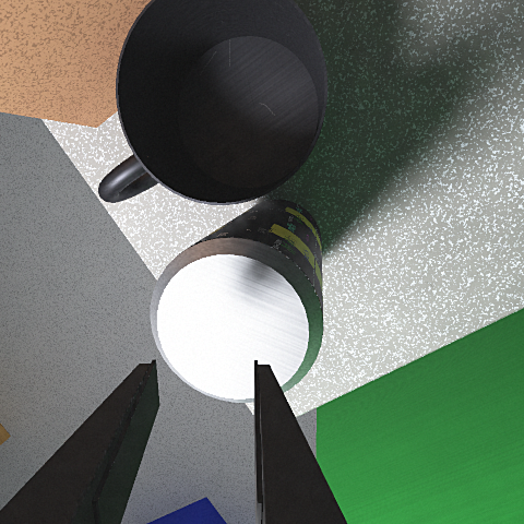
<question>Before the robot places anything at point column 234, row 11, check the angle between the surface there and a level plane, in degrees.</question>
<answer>87 deg</answer>
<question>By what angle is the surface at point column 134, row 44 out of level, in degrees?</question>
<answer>90 deg</answer>
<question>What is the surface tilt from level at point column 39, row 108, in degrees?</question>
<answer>90 deg</answer>
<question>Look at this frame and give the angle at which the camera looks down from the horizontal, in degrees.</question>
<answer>74 deg</answer>
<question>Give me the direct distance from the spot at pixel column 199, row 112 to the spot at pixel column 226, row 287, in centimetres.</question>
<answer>14.7 cm</answer>
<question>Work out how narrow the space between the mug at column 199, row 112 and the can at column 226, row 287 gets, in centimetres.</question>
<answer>0.5 cm</answer>
